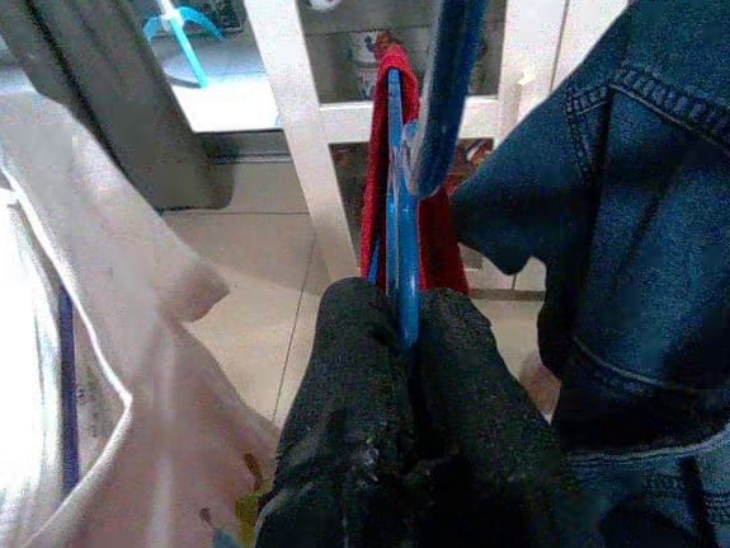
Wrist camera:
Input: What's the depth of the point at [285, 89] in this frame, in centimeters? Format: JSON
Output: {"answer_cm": 65.6}
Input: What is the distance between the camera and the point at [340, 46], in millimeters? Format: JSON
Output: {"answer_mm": 728}
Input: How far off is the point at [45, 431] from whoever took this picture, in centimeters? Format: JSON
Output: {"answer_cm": 19.9}
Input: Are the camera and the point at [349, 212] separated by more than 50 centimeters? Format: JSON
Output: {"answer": true}
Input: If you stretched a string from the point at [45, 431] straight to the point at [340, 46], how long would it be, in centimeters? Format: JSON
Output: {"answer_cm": 66.4}
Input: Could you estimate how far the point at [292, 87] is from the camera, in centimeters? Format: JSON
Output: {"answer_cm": 65.1}
